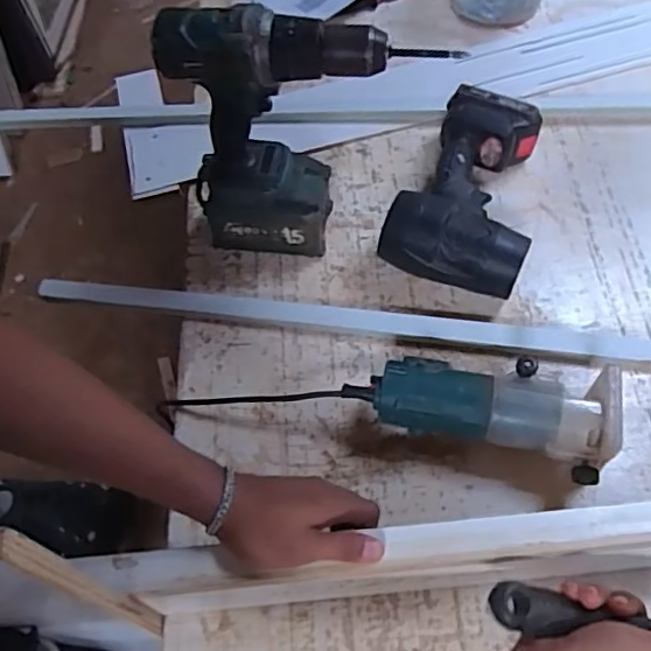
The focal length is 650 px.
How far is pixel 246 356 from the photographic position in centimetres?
71.8

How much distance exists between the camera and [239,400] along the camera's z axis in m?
0.66

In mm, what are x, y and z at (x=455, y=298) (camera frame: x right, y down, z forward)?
(148, -31, 733)

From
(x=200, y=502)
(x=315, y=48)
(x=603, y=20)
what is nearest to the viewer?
(x=200, y=502)

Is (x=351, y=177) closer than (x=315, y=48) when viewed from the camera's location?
No

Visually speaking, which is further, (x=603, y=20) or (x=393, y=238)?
(x=603, y=20)

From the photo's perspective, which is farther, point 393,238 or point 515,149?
point 515,149

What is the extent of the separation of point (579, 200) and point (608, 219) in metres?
0.04

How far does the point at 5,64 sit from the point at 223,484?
2435 millimetres

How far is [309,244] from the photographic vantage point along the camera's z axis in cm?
76.0

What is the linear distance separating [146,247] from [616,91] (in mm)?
1535

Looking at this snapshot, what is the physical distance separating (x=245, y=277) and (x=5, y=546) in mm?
490

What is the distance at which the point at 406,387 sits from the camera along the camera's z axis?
0.60 metres

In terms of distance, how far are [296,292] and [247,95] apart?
0.24m

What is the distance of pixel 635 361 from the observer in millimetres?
683

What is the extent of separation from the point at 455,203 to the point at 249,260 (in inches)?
9.99

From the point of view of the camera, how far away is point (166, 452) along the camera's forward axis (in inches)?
18.28

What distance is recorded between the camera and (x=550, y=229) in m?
0.79

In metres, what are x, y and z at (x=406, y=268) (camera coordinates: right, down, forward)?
(0.091, -0.064, 0.729)

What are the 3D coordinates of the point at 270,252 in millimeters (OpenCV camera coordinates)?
(-67, -88, 784)

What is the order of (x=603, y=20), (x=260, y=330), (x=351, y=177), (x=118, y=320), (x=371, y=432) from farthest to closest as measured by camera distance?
(x=118, y=320), (x=603, y=20), (x=351, y=177), (x=260, y=330), (x=371, y=432)

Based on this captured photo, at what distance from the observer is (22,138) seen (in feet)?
7.58

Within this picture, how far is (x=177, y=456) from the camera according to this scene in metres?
0.47
